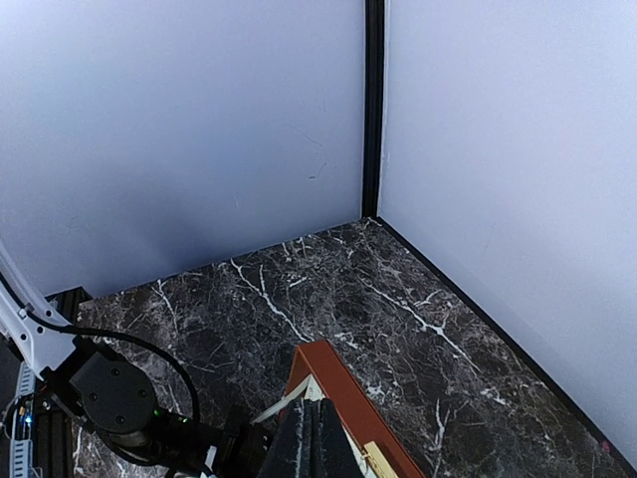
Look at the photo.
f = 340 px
<question>depth from camera for point [27, 156]
[millimetres]</question>
<answer>Around 470 mm</answer>
<question>Which has more distance from the camera: point [339, 423] or point [110, 29]?</question>
<answer>Point [110, 29]</answer>
<question>Distance between point [455, 328] and point [128, 161] please
[millimetres]</question>
<answer>Around 662 mm</answer>
<question>What's the distance from my viewpoint to point [128, 161]? [millimetres]</question>
<answer>Around 572 mm</answer>
<question>how far away is point [110, 29] from point [27, 156]
[millimetres]</question>
<answer>Around 278 mm</answer>
<question>How much distance lies between point [262, 27] and point [375, 117], point to point? [millimetres]</question>
<answer>Around 317 mm</answer>
<question>Of point [375, 117] and point [455, 328], which is a longer way from the camera?</question>
<answer>Point [375, 117]</answer>
